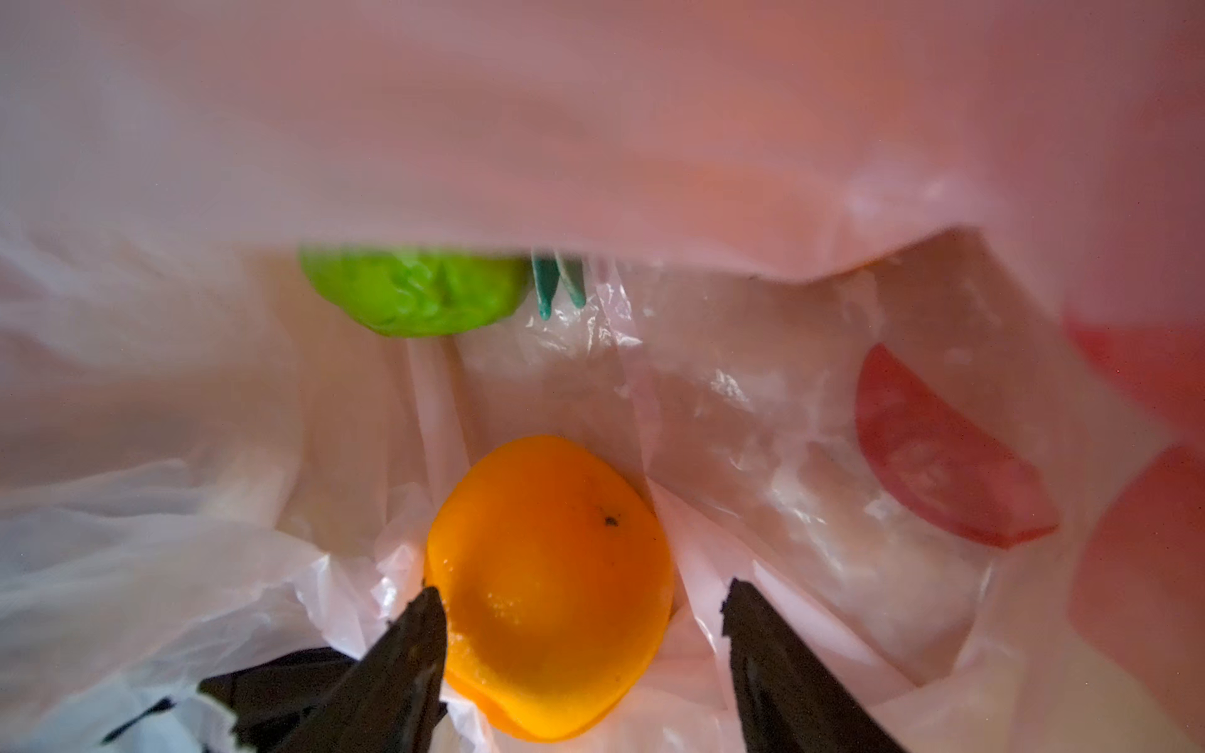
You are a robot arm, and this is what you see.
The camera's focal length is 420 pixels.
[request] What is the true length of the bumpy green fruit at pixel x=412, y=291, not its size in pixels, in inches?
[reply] 2.5
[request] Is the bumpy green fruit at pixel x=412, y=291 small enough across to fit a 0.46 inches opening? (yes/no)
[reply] no
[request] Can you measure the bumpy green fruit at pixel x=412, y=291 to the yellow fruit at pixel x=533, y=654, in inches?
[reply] 3.9
